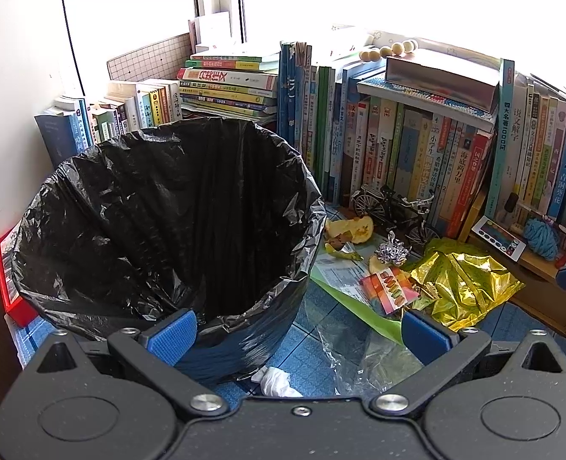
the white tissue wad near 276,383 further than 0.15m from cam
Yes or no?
yes
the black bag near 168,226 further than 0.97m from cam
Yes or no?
no
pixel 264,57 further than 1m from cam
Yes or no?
no
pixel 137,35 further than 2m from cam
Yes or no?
no
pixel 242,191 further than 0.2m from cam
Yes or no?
yes
